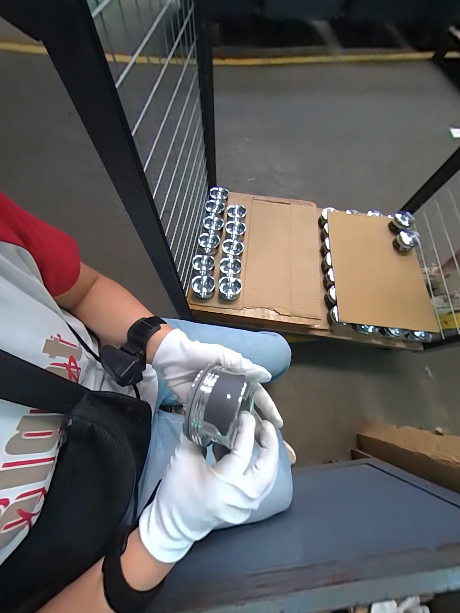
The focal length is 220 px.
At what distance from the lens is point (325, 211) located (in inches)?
42.64

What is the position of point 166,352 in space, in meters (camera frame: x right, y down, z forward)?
(-0.083, 0.060, 0.289)

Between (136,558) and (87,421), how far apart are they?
0.488 ft

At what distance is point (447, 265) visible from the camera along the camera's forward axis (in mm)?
1070

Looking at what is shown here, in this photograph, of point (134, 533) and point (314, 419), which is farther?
point (314, 419)

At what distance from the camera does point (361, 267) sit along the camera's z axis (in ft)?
3.47

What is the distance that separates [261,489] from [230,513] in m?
0.04

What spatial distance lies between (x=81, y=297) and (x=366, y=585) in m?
0.52

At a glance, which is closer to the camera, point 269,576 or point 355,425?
point 269,576

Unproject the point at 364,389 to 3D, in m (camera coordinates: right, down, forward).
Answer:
(0.586, 0.363, 0.960)

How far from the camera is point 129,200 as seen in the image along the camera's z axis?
35.4cm

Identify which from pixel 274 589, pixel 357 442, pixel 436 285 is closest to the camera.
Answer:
pixel 274 589

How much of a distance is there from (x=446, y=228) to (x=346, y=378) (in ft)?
2.66

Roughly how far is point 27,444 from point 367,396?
3.671ft

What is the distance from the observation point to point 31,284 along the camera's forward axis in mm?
205

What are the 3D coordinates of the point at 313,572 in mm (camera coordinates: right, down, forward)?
(107, 339, 281)

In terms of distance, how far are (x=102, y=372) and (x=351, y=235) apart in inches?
44.02

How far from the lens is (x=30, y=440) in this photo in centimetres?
19.0

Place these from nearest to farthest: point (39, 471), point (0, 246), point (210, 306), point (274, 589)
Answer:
point (0, 246) < point (39, 471) < point (274, 589) < point (210, 306)

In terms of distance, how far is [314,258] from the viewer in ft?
3.01

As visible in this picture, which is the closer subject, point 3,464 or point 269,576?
point 3,464

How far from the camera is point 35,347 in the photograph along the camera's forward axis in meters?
0.19

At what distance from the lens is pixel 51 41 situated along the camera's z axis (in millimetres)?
191
